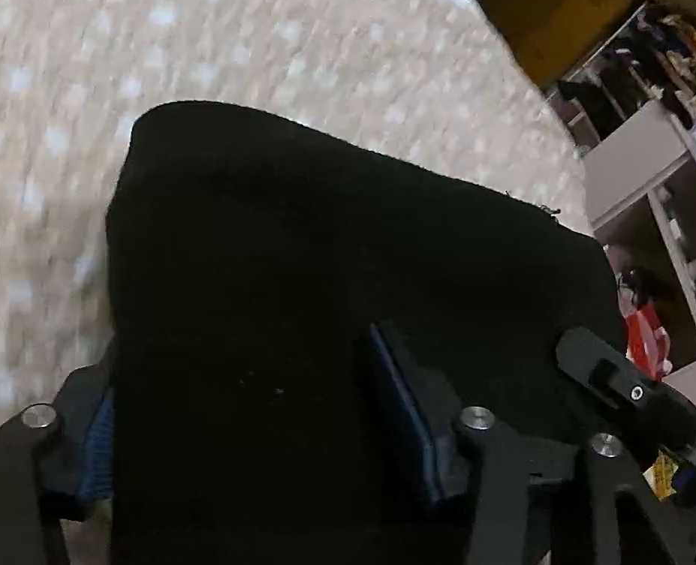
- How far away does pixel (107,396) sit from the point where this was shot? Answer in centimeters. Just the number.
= 8.3
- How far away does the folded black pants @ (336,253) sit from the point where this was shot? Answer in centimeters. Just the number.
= 13.3
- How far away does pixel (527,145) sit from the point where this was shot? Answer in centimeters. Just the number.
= 43.6
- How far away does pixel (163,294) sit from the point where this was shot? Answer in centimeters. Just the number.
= 10.4
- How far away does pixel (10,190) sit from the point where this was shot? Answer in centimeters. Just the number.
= 12.6
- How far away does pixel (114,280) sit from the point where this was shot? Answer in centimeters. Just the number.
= 10.6
